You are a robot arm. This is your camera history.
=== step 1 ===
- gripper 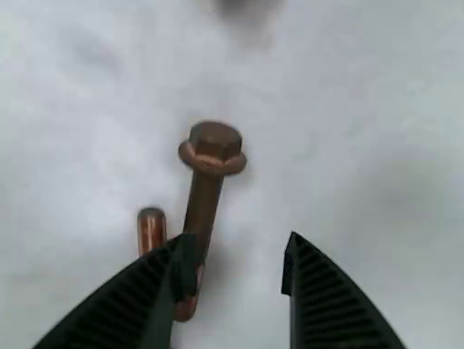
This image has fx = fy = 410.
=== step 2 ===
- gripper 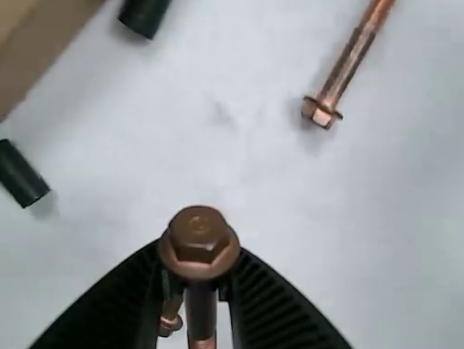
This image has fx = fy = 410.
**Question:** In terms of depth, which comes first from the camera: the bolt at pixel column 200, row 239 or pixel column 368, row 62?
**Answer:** The bolt at pixel column 200, row 239

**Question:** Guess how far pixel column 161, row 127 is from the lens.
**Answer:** 20.5 cm

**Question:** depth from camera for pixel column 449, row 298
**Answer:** 22.4 cm

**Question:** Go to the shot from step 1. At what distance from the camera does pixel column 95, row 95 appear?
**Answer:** 12.9 cm

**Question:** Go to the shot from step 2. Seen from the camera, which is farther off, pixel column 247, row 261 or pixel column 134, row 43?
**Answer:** Pixel column 134, row 43

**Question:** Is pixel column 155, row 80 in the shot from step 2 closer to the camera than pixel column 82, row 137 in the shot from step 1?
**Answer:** No

